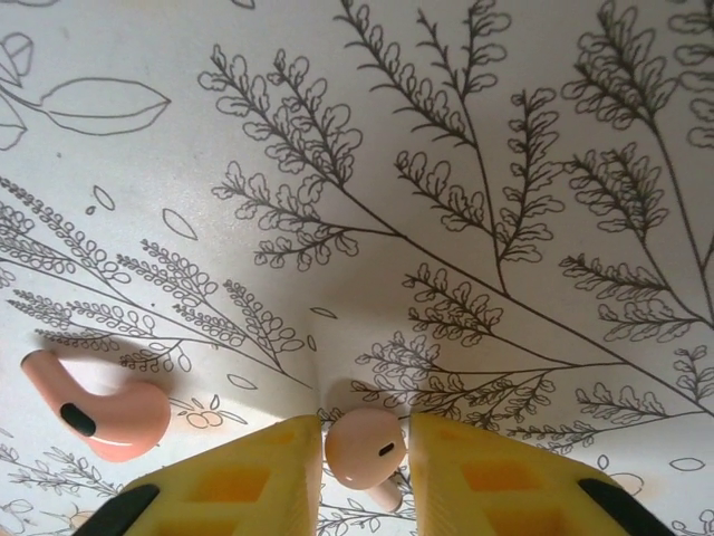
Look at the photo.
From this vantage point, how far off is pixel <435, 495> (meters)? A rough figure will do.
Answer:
0.06 m.
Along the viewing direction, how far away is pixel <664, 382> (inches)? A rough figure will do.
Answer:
3 in.
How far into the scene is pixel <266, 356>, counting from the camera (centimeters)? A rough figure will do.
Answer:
9 cm.
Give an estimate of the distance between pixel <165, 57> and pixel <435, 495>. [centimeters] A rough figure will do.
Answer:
7 cm.
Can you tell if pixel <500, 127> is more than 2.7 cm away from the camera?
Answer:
Yes.
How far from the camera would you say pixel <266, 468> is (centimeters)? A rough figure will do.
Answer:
7 cm.
